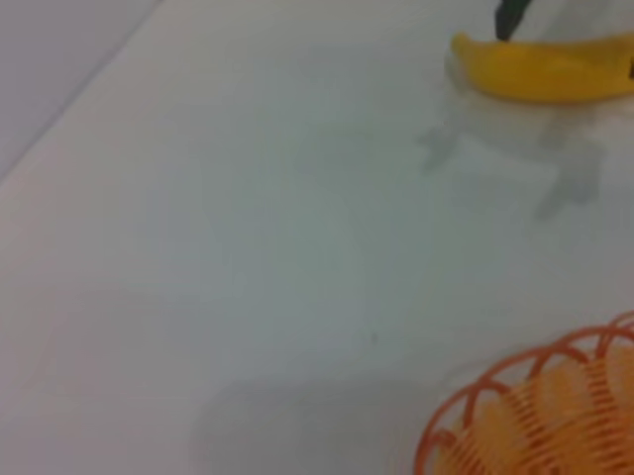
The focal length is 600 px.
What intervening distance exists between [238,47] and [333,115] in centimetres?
12.2

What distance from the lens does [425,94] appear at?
1.344 feet

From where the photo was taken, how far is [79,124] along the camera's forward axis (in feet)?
1.435

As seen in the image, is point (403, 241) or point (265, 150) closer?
point (403, 241)

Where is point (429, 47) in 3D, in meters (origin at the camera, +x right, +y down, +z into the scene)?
(0.087, -0.142, 0.446)

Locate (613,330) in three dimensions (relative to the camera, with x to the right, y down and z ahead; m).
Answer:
(0.134, 0.040, 0.270)

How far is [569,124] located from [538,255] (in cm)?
10.9

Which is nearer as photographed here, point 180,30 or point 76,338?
point 76,338

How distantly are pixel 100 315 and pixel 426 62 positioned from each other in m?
0.280

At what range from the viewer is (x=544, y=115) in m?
0.380

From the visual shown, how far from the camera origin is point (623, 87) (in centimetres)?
36.6

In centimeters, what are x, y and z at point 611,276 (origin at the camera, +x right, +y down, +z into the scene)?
(14.6, 1.8, 29.6)

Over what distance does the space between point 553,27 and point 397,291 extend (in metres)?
0.262

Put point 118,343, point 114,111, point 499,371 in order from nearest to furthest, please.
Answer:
point 499,371
point 118,343
point 114,111

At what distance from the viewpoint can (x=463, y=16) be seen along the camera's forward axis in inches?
18.37

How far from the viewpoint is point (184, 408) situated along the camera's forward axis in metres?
0.280

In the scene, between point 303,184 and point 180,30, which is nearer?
point 303,184

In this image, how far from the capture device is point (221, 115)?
1.390 ft

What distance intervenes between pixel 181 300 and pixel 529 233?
188mm

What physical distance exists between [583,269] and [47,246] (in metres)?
0.297

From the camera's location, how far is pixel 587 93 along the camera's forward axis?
36.7 cm

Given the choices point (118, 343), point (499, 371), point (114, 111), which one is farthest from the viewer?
point (114, 111)

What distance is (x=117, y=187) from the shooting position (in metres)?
0.387
